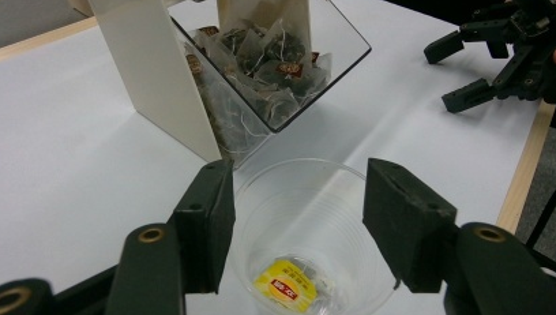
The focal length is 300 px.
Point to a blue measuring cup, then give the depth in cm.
The camera can't see the blue measuring cup from here.
Find the cup and give the pixel.
[308, 227]
